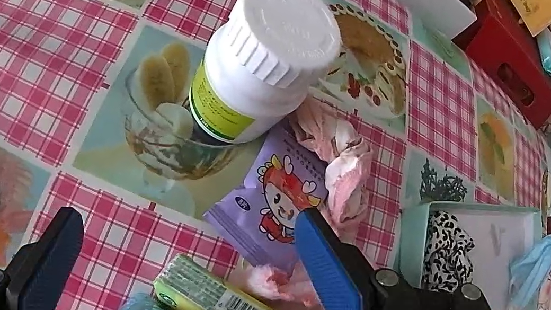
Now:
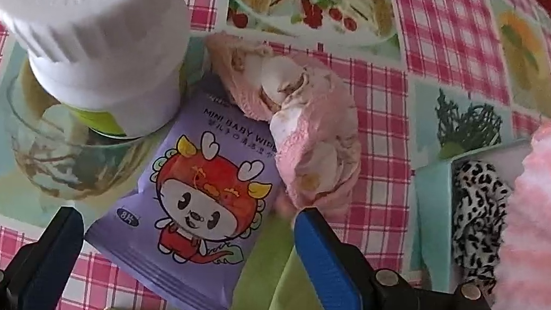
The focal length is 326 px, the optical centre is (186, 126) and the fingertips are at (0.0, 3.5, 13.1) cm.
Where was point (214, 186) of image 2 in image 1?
[292, 193]
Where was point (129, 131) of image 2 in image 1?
[238, 138]
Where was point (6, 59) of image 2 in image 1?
[126, 52]
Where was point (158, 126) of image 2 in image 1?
[248, 140]
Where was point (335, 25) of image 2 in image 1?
[367, 99]
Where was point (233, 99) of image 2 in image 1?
[311, 138]
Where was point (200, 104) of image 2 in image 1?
[281, 135]
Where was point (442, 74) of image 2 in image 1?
[430, 149]
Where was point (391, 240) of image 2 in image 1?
[380, 253]
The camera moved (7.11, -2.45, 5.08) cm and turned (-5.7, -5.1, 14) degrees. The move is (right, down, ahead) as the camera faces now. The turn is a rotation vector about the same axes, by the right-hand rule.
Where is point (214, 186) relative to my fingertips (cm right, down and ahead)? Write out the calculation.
Same point in image 1: (292, 193)
Lens distortion: small
With the camera's turn undone = (292, 193) rotated by (5.7, 5.1, -14) degrees = (333, 130)
Shift in x = 333 - 214 = 119 px
Pixels from centre = 333 - 186 = 147 px
Depth = (focal length × move right - pixels from centre × move ahead) / shift = (326 × 7.11 - 147 × 5.08) / 119 = (2317.86 - 746.76) / 119 = 1571.1 / 119 = 13.2 cm
Right of the camera = (x - centre x) × depth / focal length = (214 - 186) × 13.2 / 326 = 1.1 cm
Down from the camera = (y - centre y) × depth / focal length = (186 - 126) × 13.2 / 326 = 2.4 cm
Offset = (right, down, depth) - fingertips = (1.1, 2.4, 13.2) - (0.0, 3.5, 13.1) = (1.1, -1.1, 0.1) cm
Would closing now pinch that exact spot? yes
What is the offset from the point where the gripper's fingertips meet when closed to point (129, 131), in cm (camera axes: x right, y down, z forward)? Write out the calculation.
Same point in image 1: (238, 138)
Lens distortion: small
With the camera's turn undone = (238, 138) rotated by (5.7, 5.1, -14) degrees = (266, 89)
Shift in x = 266 - 129 = 137 px
Pixels from centre = 266 - 186 = 80 px
Depth = (focal length × move right - pixels from centre × move ahead) / shift = (326 × 7.11 - 80 × 5.08) / 137 = (2317.86 - 406.4) / 137 = 1911.46 / 137 = 14.0 cm
Right of the camera = (x - centre x) × depth / focal length = (129 - 186) × 14.0 / 326 = -2.4 cm
Down from the camera = (y - centre y) × depth / focal length = (131 - 126) × 14.0 / 326 = 0.2 cm
Offset = (right, down, depth) - fingertips = (-2.4, 0.2, 14.0) - (0.0, 3.5, 13.1) = (-2.4, -3.3, 0.9) cm
Would closing now pinch that exact spot? no
